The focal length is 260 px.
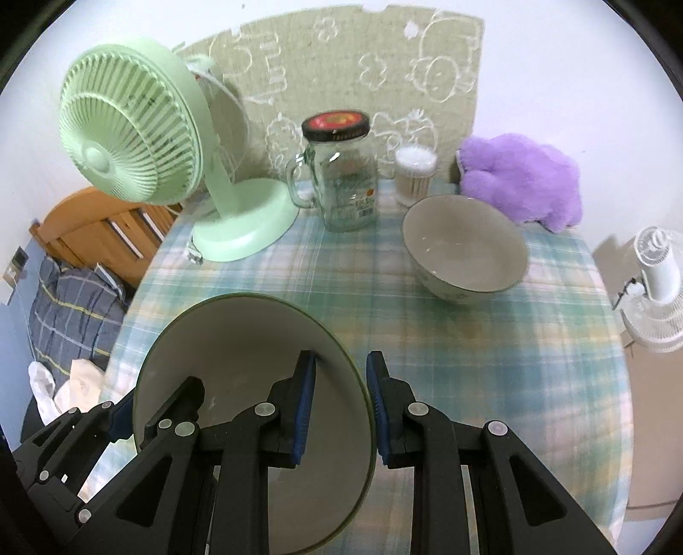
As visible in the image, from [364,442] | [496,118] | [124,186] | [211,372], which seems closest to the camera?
[364,442]

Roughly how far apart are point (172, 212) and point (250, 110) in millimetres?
279

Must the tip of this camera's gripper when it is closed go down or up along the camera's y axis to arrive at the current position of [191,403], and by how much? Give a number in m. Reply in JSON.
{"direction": "down", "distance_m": 0.023}

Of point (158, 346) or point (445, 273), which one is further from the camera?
point (445, 273)

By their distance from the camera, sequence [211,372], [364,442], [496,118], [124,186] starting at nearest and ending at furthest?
[364,442], [211,372], [124,186], [496,118]

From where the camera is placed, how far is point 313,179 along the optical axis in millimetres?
275

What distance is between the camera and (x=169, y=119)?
0.439ft

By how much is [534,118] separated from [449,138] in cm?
14.9

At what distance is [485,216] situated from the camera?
0.778 feet

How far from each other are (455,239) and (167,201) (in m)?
0.318

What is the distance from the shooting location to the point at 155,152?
15.1 cm

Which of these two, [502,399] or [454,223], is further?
[454,223]

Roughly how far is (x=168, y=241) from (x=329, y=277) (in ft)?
0.956

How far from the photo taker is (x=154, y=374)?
10.9 centimetres

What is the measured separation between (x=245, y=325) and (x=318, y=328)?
4.8 centimetres

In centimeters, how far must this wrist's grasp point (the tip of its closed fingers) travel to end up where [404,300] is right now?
15.3

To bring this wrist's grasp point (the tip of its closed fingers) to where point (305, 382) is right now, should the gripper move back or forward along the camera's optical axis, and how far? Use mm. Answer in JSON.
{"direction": "back", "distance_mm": 34}

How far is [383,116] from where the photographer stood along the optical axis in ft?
1.001

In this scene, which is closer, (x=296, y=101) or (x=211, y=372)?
(x=211, y=372)

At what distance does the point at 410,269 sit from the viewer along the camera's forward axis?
0.286 meters

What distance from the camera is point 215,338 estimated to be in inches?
5.19

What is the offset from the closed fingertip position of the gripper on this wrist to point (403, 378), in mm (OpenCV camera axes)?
(56, 40, 93)

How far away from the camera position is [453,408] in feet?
0.657

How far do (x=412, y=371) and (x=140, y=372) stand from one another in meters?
0.210

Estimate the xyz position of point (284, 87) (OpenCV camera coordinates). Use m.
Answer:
(-0.076, -0.281, 0.276)

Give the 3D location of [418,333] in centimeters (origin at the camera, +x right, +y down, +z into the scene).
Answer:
(7.6, 4.0, 24.4)

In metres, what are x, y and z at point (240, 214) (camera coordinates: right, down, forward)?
(-0.139, -0.108, 0.339)
